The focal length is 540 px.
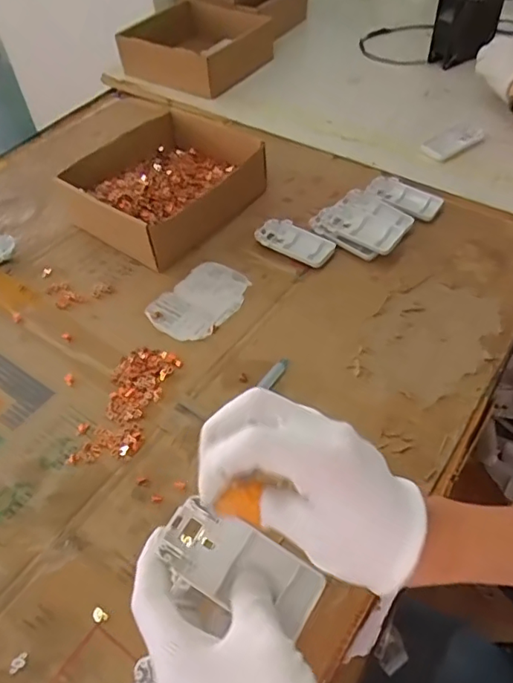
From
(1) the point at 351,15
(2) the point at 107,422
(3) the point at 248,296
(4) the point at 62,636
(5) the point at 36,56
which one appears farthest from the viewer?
(5) the point at 36,56

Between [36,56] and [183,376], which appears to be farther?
[36,56]

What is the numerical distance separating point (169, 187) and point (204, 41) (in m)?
0.51

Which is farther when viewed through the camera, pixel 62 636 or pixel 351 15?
pixel 351 15

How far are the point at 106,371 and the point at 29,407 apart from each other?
3.12 inches

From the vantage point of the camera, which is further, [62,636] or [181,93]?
[181,93]

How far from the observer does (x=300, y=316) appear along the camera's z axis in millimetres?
588

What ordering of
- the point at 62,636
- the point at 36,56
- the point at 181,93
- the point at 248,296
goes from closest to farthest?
the point at 62,636 → the point at 248,296 → the point at 181,93 → the point at 36,56

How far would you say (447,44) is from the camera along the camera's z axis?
34.26 inches

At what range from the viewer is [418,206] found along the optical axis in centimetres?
68.7

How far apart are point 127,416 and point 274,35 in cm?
79.9

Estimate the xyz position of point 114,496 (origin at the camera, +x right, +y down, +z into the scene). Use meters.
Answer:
(-0.121, 0.133, 0.463)

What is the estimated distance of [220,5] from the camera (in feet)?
3.10

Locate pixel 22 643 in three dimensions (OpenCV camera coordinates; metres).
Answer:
(-0.171, 0.221, 0.396)

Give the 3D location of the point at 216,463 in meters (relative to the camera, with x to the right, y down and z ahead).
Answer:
(-0.020, 0.062, 0.274)

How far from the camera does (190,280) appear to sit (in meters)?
0.62

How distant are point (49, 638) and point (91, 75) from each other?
1.20 metres

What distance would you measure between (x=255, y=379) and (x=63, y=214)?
1.225 feet

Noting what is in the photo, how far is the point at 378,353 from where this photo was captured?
0.55 m

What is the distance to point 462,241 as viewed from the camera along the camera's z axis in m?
0.65

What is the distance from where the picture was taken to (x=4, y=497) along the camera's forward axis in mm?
467

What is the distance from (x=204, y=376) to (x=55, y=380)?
150 mm

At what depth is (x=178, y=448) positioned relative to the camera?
19.32 inches
